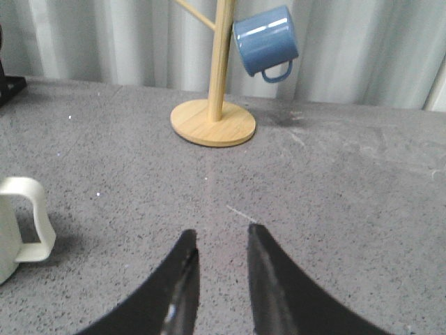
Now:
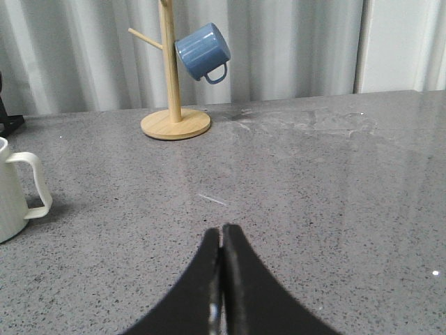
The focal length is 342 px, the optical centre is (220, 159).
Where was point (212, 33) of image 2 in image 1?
[285, 20]
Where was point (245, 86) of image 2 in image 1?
[295, 79]
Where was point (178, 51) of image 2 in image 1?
[236, 36]
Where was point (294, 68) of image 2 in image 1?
[360, 68]
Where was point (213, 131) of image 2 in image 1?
[259, 140]
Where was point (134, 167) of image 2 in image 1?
[163, 183]
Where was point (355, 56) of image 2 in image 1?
[436, 65]
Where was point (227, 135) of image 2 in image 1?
[277, 150]
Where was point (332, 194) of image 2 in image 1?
[430, 280]
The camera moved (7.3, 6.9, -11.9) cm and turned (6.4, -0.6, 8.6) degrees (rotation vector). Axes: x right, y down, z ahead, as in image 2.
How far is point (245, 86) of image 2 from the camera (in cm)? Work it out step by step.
In image 1: (295, 79)
Lens distortion: small
With the camera's turn undone = (295, 79) rotated by (-6.4, 0.6, -8.6) degrees = (287, 108)
Disparity in x = 287 - 245 = 42 px
Pixels from centre = 287 - 220 = 67 px
Depth = (focal length * move right - pixels from centre * move ahead) / disparity = (342 * 7.3 - 67 * (-11.9)) / 42 = (2496.6 - (-797.3)) / 42 = 3293.9 / 42 = 78.4 cm
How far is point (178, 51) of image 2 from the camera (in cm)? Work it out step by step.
In image 1: (236, 36)
Lens distortion: small
With the camera's turn undone = (236, 36) rotated by (-6.4, 0.6, -8.6) degrees = (224, 76)
Disparity in x = 224 - 178 = 46 px
Pixels from centre = 224 - 220 = 4 px
Depth = (focal length * move right - pixels from centre * move ahead) / disparity = (342 * 7.3 - 4 * (-11.9)) / 46 = (2496.6 - (-47.6)) / 46 = 2544.2 / 46 = 55.3 cm
